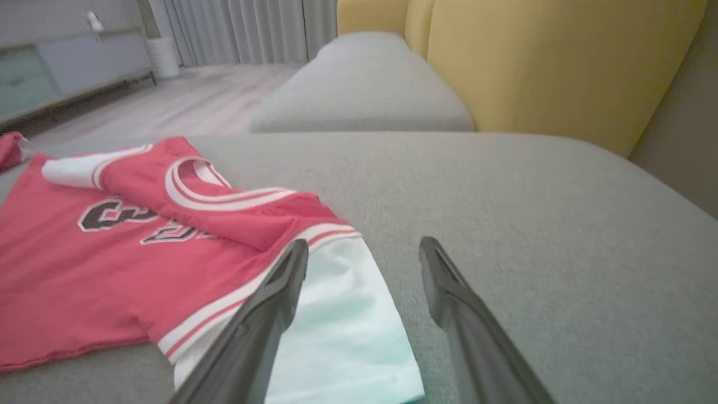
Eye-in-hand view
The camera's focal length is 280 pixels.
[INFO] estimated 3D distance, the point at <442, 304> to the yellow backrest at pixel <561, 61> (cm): 62
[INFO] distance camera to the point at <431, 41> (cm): 135
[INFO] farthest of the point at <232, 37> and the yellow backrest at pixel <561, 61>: point at <232, 37>
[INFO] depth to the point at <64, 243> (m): 0.24
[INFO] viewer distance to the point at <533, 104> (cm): 54
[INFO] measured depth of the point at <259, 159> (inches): 14
